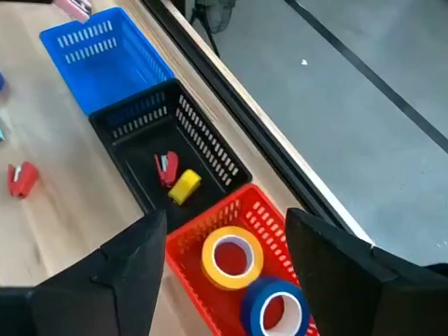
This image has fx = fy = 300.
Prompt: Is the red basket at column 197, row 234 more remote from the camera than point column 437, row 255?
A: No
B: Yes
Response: A: No

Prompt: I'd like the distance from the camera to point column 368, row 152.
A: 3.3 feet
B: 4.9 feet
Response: B: 4.9 feet

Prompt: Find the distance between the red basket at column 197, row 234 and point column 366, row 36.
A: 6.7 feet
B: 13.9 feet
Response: A: 6.7 feet

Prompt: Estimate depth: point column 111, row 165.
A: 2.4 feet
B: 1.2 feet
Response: B: 1.2 feet

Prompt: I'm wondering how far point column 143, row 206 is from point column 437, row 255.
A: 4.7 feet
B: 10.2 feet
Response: A: 4.7 feet

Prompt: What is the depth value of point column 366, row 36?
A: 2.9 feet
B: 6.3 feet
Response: B: 6.3 feet

